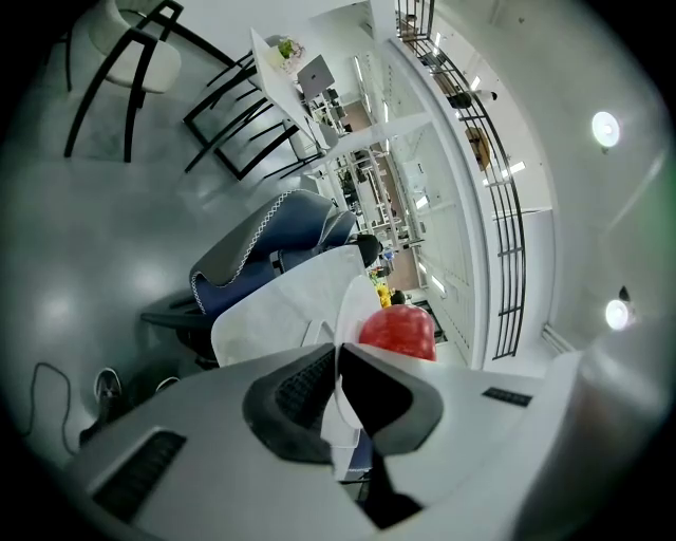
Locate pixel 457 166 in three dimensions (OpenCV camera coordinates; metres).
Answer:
(1.900, -1.596, 1.913)

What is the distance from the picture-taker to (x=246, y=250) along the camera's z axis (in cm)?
27.5

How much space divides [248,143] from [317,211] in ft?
5.22

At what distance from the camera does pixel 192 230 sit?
757 millimetres

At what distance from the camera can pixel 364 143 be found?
226.0 cm

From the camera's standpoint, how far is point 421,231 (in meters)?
2.48

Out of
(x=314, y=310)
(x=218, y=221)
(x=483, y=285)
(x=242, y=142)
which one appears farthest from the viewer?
(x=483, y=285)

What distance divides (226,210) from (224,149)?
566 millimetres

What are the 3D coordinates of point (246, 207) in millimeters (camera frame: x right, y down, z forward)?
(-761, -507, 1200)

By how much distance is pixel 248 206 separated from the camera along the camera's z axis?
122.5 centimetres

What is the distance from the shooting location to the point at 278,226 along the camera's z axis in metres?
0.34

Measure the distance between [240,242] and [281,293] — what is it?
0.422 feet

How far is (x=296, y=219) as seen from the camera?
38.8 cm

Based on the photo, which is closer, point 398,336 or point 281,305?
point 398,336

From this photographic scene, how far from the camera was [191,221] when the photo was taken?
75.2cm

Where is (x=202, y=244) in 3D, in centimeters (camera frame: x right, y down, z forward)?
(-82.9, -14.2, 81.0)

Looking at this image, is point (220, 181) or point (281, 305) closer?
point (281, 305)

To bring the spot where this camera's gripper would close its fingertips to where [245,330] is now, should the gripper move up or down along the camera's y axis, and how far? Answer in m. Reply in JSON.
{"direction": "down", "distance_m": 0.039}

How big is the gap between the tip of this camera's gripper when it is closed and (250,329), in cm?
18.2

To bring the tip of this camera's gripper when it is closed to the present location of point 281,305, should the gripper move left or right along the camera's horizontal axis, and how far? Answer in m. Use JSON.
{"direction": "left", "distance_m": 0.116}

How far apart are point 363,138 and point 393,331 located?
3.02 m

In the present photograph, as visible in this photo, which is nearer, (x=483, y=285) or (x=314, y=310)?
(x=314, y=310)

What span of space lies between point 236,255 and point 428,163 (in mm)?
4471

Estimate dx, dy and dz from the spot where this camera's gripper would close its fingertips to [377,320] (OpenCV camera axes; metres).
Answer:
(0.029, -0.004, 0.031)

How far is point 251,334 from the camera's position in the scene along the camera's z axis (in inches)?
8.56

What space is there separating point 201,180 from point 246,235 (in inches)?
41.84

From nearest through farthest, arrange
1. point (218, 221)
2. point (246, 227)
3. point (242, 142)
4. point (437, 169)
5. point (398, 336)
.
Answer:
point (398, 336) → point (246, 227) → point (218, 221) → point (242, 142) → point (437, 169)
